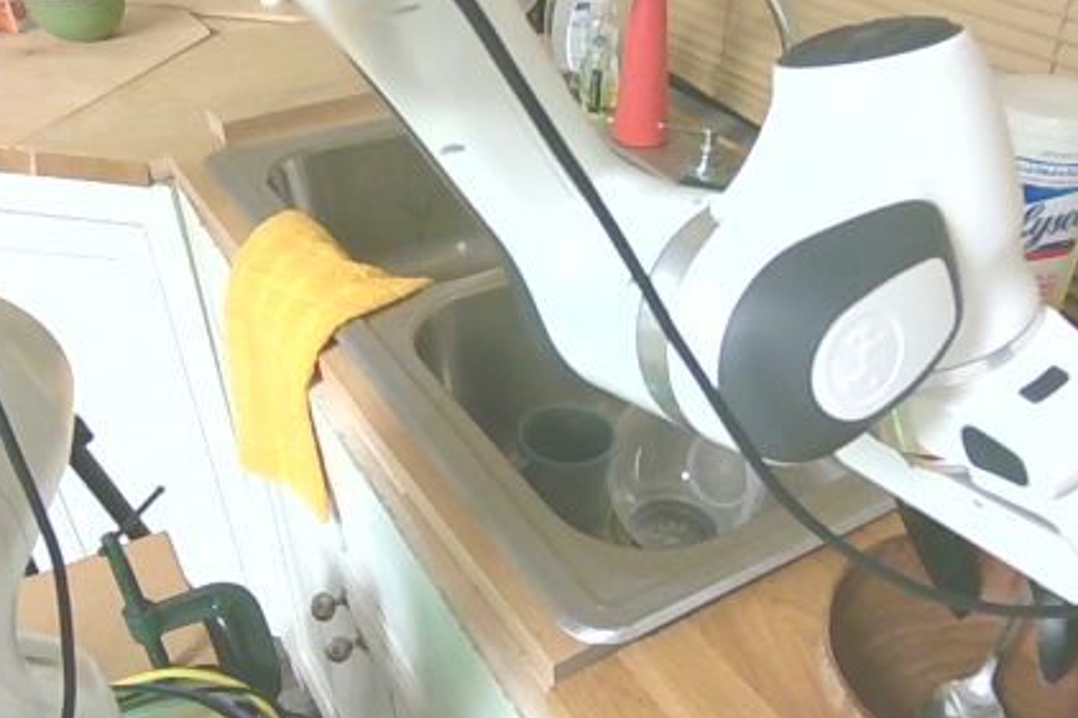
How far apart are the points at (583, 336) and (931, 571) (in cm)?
28.2
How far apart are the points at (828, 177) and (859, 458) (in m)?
0.242
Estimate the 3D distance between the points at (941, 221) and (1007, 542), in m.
0.180
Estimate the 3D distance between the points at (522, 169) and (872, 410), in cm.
16.2
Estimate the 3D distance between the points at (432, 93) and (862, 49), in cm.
15.3
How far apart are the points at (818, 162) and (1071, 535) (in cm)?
18.2
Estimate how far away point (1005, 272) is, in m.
0.397
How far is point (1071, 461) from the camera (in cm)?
38.2
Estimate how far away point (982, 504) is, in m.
0.460
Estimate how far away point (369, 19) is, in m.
0.289
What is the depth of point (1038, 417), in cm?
39.3
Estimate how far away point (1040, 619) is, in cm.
48.6
